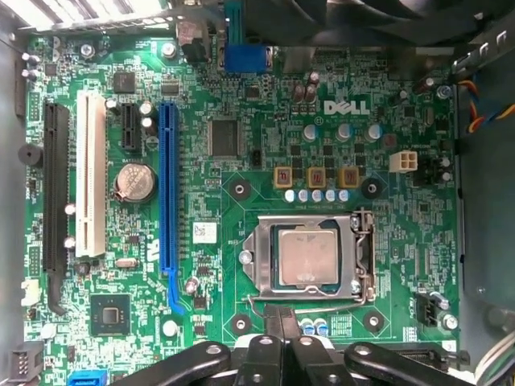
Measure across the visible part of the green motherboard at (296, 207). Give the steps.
Actual size ≈ 24.1 cm
Opposite edges: (25, 211), (456, 206)
Size in the image = √((456 − 25)² + (211 − 206)²) = 431 px
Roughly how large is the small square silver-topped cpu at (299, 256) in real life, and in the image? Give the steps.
Actual size ≈ 3.2 cm
Opposite edges: (278, 256), (337, 256)
Size in the image = 337 − 278 = 59 px
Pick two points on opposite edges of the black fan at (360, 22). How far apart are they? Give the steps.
Actual size ≈ 8.8 cm
Opposite edges: (245, 22), (487, 22)
Size in the image = 487 − 245 = 242 px
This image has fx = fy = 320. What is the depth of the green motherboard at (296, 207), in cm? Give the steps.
Depth = focal length × actual size / size in the image = 320 × 24.1 / 431 = 17.9 cm
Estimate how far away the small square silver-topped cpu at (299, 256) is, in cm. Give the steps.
Depth = focal length × actual size / size in the image = 320 × 3.2 / 59 = 17.4 cm
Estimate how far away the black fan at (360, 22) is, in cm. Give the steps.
Depth = focal length × actual size / size in the image = 320 × 8.8 / 242 = 11.6 cm
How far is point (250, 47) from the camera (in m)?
0.163
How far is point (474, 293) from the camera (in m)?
0.179
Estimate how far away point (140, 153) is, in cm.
17.4
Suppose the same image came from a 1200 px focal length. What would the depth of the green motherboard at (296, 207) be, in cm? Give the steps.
Depth = focal length × actual size / size in the image = 1200 × 24.1 / 431 = 67.1 cm
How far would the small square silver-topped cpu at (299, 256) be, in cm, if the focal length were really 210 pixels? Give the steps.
Depth = focal length × actual size / size in the image = 210 × 3.2 / 59 = 11.4 cm
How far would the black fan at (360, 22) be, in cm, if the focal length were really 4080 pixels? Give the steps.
Depth = focal length × actual size / size in the image = 4080 × 8.8 / 242 = 148.4 cm
